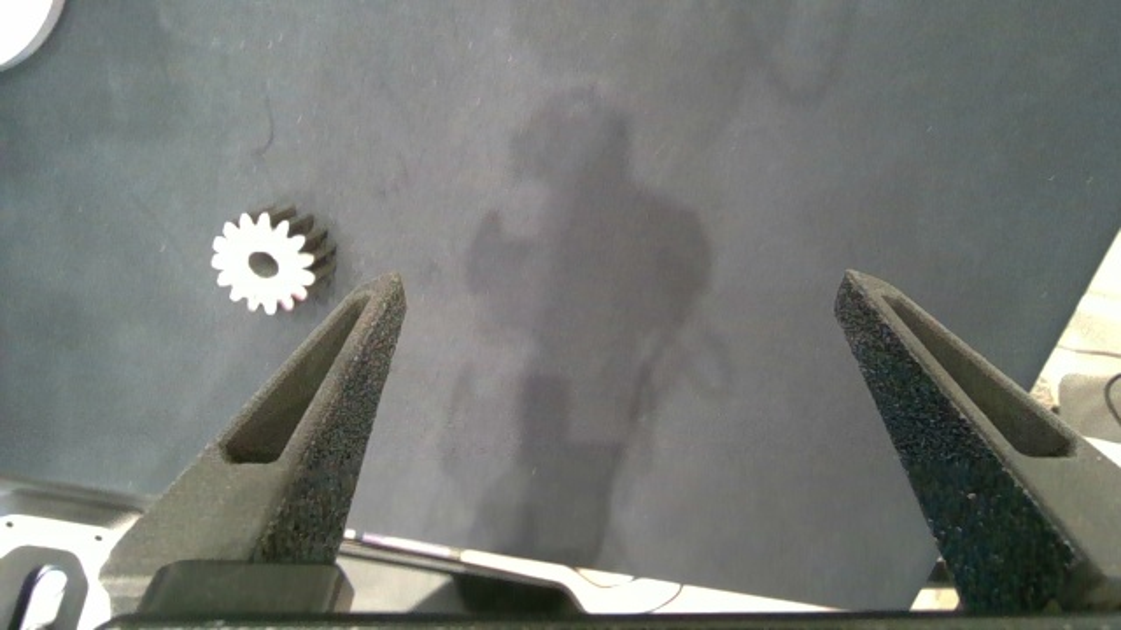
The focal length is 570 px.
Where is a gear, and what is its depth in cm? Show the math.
Location: (274, 252)
Endpoints: (229, 297), (309, 217)
Apparent size = √((309 - 229)² + (297 - 217)²) = 113 px
Actual size ≈ 5.6 cm
Distance from the camera = focal length × actual size / apparent size = 570 × 5.6 / 113 = 28.2 cm
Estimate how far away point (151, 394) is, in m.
0.34
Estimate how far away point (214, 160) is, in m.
0.29
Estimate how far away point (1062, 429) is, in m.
0.08
